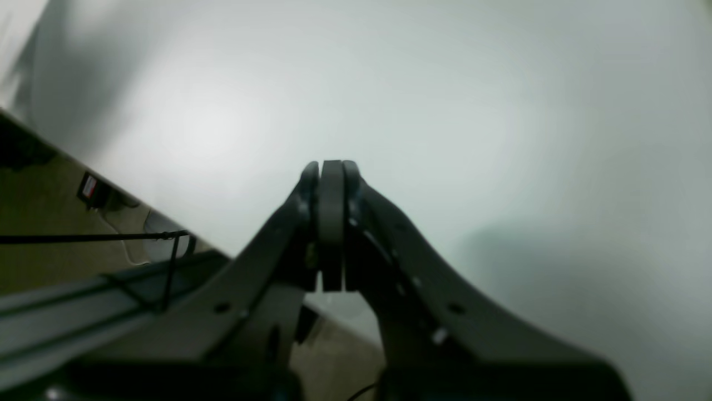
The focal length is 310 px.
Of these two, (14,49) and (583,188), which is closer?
(583,188)

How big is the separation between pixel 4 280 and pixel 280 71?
1638mm

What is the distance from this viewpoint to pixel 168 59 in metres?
0.185

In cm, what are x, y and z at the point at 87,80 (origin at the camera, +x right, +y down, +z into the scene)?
(-18.0, -8.0, 20.1)

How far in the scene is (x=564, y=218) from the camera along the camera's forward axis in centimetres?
13.8

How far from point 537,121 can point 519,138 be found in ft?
0.035

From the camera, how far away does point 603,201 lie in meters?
0.134

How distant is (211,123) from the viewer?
0.180m

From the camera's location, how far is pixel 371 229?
3.28 inches

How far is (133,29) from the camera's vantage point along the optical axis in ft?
0.622

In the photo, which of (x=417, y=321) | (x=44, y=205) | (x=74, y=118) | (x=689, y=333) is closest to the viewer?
(x=417, y=321)

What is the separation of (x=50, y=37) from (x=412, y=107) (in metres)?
0.255

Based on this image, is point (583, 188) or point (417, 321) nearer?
point (417, 321)

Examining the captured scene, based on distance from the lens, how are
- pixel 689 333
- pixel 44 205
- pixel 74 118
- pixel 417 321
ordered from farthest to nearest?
pixel 44 205 > pixel 74 118 > pixel 689 333 > pixel 417 321

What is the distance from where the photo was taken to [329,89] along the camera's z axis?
162 millimetres

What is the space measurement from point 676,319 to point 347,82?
0.610 feet

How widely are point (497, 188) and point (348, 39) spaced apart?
0.106m

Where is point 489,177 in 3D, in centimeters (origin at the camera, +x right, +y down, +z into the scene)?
(6.3, -1.1, 14.6)

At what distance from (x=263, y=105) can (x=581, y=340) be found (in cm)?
19.9

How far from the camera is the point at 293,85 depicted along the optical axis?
0.166 m

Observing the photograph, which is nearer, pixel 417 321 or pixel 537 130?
pixel 417 321

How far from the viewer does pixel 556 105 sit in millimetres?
137

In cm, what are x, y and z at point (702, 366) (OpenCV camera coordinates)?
(15.0, 7.2, 12.8)
